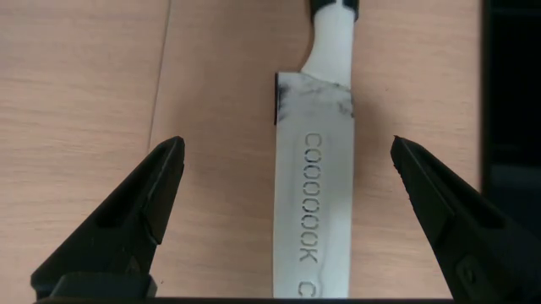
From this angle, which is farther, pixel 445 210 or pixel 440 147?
pixel 440 147

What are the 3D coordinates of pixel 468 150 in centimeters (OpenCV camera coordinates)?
(11.3, 0.0, 15.5)

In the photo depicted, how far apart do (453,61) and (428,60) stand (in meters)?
0.014

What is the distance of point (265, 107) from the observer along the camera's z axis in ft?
0.518

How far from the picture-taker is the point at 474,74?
0.155m

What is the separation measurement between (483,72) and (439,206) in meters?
0.113

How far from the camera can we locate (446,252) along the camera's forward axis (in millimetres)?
87

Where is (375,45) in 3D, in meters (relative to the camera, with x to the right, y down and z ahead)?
(0.061, -0.061, 0.159)

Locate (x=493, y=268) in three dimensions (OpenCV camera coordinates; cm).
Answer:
(5.5, 2.9, 6.7)

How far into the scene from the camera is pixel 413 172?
0.348 feet

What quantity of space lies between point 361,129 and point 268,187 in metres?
0.062

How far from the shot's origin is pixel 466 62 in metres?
0.156

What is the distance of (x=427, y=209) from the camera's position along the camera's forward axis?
97 millimetres

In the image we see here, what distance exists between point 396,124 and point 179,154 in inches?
4.65

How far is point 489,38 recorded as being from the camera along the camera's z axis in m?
0.154

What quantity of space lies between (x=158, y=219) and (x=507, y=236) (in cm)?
10.1

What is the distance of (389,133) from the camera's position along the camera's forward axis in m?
0.156

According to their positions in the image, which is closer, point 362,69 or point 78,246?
point 78,246

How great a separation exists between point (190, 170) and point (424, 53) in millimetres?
149

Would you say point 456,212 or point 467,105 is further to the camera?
point 467,105

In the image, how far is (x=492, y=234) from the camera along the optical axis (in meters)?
0.072
